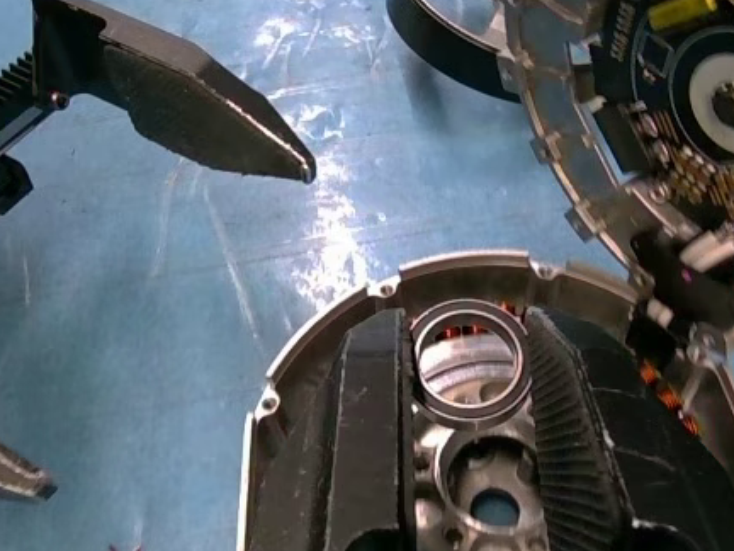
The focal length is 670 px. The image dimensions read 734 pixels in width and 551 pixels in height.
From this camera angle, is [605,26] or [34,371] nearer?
[605,26]

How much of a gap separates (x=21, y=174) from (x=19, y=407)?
5.9 cm

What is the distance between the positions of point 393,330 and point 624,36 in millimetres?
63

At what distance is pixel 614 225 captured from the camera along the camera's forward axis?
0.425 feet

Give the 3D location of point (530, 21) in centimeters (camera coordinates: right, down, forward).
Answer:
(2.9, -4.5, 11.8)

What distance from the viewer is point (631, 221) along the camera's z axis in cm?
12.5

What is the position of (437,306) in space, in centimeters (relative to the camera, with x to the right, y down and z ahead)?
(1.4, 0.6, 13.2)

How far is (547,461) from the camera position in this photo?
82 mm

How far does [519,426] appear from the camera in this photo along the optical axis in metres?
0.13

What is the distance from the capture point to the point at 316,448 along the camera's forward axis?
0.07 m

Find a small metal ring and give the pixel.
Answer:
(469, 363)

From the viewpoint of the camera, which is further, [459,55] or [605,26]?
[459,55]

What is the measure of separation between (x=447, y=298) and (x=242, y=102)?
60mm

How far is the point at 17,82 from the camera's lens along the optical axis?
0.489ft

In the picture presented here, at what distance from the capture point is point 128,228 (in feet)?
0.68

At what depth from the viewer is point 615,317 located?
13.9 cm

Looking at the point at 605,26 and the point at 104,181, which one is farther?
the point at 104,181
